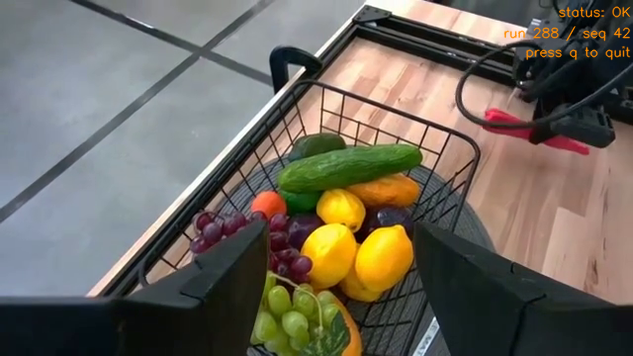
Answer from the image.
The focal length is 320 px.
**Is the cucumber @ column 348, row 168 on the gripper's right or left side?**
Right.

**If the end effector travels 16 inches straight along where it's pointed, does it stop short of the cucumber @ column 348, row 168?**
Nope.

